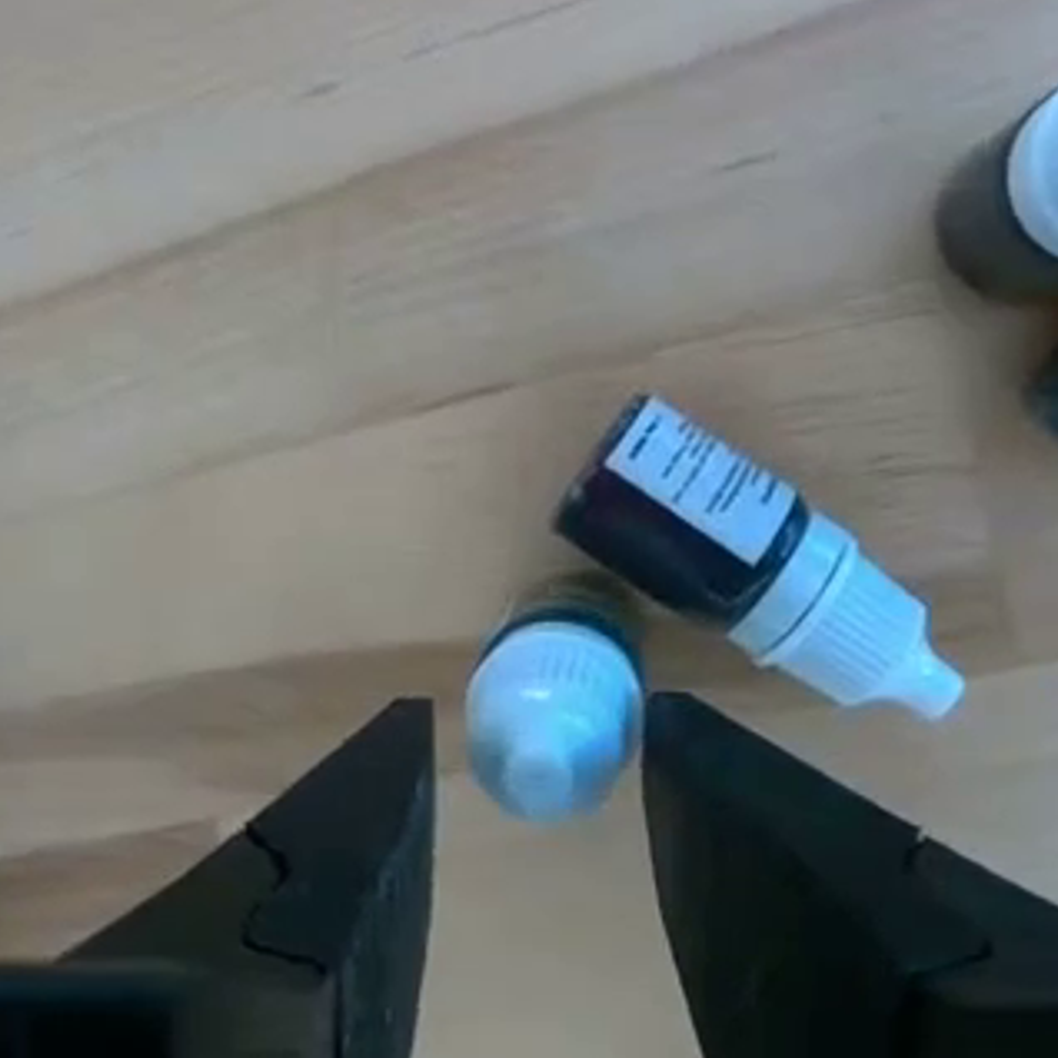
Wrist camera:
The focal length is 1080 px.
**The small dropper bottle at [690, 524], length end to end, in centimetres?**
I'd put the small dropper bottle at [690, 524] at 4.9 cm.

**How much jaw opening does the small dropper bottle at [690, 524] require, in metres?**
Maybe 0.016 m.

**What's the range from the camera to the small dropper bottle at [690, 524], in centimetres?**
I'd say 11.5 cm.

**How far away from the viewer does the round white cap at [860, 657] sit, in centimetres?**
That's 11.5 cm.

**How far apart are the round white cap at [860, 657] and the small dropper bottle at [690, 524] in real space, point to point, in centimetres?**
The distance is about 2.3 cm.

